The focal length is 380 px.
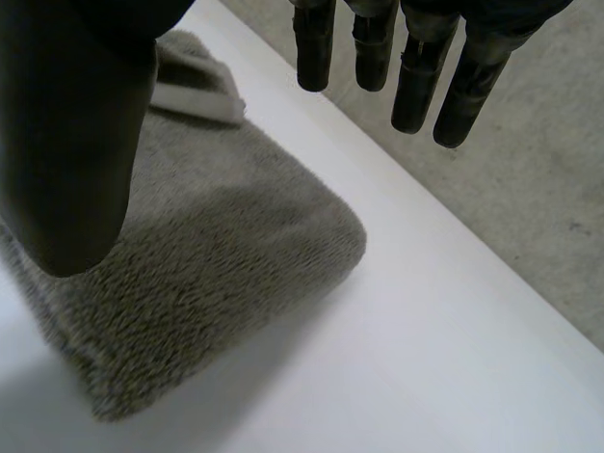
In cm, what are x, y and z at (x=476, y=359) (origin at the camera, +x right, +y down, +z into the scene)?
(14.6, 11.2, 31.8)

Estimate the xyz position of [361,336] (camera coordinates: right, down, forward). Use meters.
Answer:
(0.039, 0.073, 0.251)

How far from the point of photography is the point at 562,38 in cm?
50.3

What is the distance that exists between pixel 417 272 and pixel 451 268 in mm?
86

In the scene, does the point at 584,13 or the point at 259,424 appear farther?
the point at 584,13

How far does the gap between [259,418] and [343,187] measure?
298mm

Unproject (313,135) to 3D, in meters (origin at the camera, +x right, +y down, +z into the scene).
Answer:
(0.015, -0.119, 0.495)

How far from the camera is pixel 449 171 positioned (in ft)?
2.009

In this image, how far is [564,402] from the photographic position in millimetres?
364

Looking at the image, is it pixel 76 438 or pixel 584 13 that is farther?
pixel 584 13

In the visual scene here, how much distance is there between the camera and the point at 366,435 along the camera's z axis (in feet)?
0.645

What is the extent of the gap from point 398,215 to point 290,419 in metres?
0.330

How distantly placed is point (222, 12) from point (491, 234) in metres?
0.613

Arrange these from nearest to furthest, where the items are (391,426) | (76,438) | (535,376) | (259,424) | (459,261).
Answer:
1. (76,438)
2. (259,424)
3. (391,426)
4. (535,376)
5. (459,261)

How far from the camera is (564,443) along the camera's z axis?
0.309 metres

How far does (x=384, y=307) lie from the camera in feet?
0.963

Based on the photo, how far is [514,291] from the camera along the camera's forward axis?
0.524m

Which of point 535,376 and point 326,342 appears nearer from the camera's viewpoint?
point 326,342

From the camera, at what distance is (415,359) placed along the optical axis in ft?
0.875

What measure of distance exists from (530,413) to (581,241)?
349 millimetres

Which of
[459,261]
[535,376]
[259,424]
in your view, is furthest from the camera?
[459,261]

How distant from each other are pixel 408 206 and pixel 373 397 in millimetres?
338

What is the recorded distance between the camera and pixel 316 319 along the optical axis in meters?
0.240
